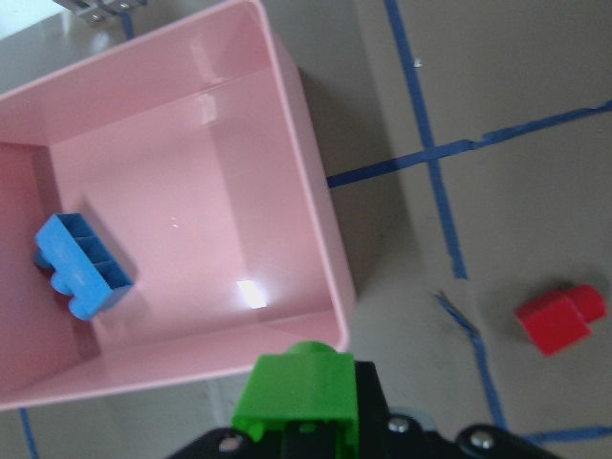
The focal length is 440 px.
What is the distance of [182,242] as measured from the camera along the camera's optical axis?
1.396 feet

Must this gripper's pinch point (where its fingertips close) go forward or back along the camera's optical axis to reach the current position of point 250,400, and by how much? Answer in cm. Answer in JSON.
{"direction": "back", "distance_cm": 3.7}

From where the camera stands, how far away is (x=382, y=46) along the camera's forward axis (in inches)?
14.65

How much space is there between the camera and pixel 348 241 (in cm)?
38.7

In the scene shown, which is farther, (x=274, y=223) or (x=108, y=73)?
(x=274, y=223)

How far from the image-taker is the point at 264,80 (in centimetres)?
39.7

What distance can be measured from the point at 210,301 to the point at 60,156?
0.219 metres

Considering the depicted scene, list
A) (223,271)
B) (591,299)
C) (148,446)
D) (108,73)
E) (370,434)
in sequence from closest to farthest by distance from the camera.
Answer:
(370,434) < (591,299) < (108,73) < (223,271) < (148,446)

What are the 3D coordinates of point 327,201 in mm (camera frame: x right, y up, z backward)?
(16, 23, -358)

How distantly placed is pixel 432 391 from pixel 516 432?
0.072 metres

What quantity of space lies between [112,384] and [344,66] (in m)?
0.320

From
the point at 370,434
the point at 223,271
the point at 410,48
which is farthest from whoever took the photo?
the point at 223,271

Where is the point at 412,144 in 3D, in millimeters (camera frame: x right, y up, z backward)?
(87, 70, -370)

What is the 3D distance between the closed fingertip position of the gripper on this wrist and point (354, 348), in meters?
0.237

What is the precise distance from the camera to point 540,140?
345 mm

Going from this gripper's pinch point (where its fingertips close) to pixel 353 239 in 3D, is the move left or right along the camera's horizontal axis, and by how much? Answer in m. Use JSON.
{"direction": "right", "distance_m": 0.028}

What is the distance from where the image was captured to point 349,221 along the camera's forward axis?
38.7cm

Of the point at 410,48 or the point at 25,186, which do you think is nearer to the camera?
the point at 410,48

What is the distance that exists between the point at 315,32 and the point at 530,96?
184mm

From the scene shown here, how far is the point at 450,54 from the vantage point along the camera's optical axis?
14.13 inches

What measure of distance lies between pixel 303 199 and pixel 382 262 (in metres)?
0.088

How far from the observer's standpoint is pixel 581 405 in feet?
1.135

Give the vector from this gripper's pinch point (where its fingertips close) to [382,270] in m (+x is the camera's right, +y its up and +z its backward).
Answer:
(0.052, 0.023, -0.221)

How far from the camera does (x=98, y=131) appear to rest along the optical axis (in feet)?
1.453

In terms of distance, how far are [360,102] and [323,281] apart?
0.518 ft

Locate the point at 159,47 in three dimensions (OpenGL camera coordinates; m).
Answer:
(-0.109, 0.133, -0.325)

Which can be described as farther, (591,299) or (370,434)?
(591,299)
